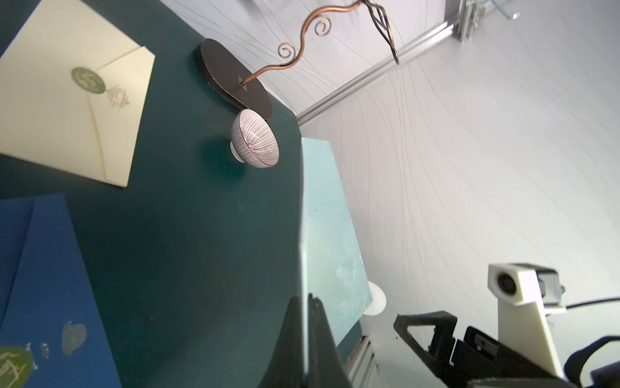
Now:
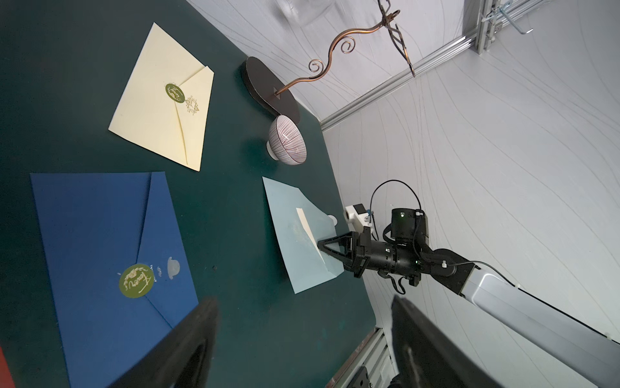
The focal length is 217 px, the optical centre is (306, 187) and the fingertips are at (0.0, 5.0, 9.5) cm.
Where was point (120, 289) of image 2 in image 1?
out of view
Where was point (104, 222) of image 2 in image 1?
out of view
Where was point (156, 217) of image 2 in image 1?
[42, 265]
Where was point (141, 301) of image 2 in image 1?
out of view
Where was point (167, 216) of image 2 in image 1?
[65, 259]
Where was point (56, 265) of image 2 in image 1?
out of view
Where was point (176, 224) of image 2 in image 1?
[81, 269]
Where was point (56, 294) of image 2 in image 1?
out of view
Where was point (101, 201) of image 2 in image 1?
out of view
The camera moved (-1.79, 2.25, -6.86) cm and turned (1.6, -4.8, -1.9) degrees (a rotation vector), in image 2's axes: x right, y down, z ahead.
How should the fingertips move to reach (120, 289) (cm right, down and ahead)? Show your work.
Same point in image 1: out of view, so can't triangulate
Estimated depth ≈ 20.4 cm
Right of the camera ≈ -17.6 cm
Down from the camera ≈ 9.0 cm
From the fingertips = (right, down, depth) - fingertips = (-17.6, 9.0, 20.4) - (0.0, 5.0, 9.5) = (-17.6, 4.0, 10.9) cm
Between the fingers? no
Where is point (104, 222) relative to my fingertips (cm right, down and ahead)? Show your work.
Same point in image 1: out of view, so can't triangulate
Estimated depth ≈ 21.2 cm
Right of the camera = (x - centre x) × depth / focal length = (104 - 306) × 21.2 / 217 = -19.7 cm
Down from the camera = (y - centre y) × depth / focal length = (222 - 187) × 21.2 / 217 = 3.4 cm
From the fingertips = (right, down, depth) - fingertips = (-19.7, 3.4, 21.2) - (0.0, 5.0, 9.5) = (-19.7, -1.6, 11.7) cm
Between the fingers? no
